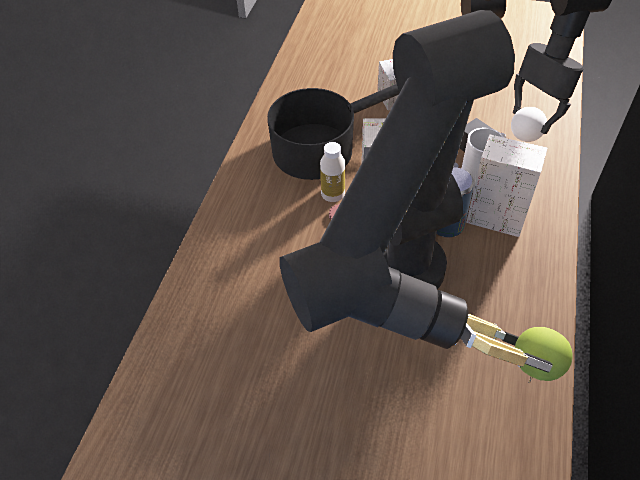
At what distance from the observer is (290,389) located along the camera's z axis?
1020 mm

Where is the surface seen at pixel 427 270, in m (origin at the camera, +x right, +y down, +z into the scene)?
(0.183, 0.052, 1.113)

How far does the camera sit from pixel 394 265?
110.5 centimetres

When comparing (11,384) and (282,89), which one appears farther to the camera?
(11,384)

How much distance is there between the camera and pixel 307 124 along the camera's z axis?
1401mm

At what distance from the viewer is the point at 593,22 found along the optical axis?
108.89 inches

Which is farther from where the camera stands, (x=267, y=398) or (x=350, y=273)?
(x=267, y=398)

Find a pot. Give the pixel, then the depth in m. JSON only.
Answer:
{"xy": [314, 126], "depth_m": 1.397}

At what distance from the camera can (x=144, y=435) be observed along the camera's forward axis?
0.979 metres

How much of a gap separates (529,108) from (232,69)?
1.628 metres

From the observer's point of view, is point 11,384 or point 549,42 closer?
point 549,42

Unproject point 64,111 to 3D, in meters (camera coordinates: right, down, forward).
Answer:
(-0.969, -0.487, 2.486)

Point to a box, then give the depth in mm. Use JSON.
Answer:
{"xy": [505, 184], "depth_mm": 1116}

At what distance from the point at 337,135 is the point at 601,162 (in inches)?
50.04

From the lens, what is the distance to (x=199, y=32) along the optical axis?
9.159ft

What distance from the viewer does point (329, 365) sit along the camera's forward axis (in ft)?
3.425

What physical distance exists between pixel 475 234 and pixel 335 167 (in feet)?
0.936

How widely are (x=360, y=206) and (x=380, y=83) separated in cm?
73.8

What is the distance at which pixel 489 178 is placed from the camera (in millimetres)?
1119
